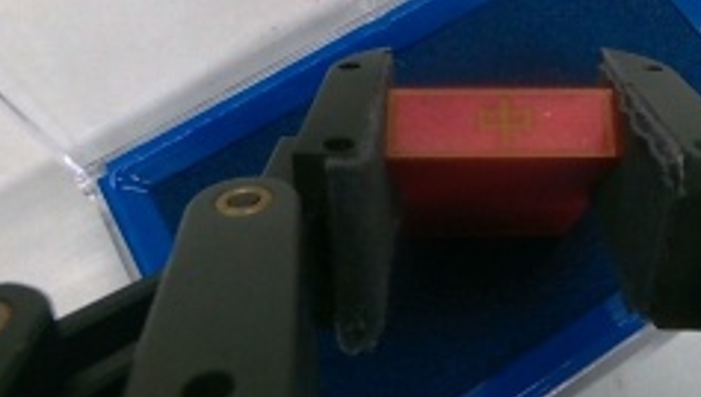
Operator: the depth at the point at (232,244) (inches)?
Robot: 2.8 in
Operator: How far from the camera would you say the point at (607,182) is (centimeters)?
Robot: 9.6 cm
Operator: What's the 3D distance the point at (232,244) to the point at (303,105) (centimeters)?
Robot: 7.1 cm
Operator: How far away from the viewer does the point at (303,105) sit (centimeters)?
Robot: 13.8 cm
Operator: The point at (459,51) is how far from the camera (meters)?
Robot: 0.136 m
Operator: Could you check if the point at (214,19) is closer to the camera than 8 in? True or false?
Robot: true
